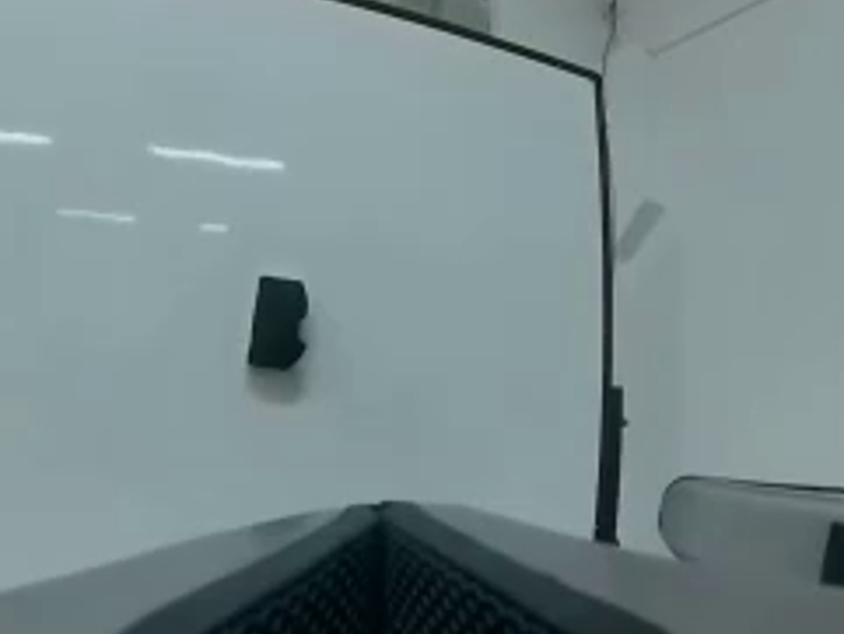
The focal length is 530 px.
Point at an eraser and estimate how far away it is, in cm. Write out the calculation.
Position in the image: (278, 327)
Opposite edges: (274, 368), (285, 278)
Apparent span = √((285 - 274)² + (368 - 278)²) = 91 px
Real span ≈ 11.0 cm
Distance from the camera = focal length × real span / apparent span = 530 × 11.0 / 91 = 64.1 cm
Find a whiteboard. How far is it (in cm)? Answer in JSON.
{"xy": [82, 278], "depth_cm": 57.7}
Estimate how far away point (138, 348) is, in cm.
58.7
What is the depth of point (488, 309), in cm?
76.5
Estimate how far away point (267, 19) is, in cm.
72.6
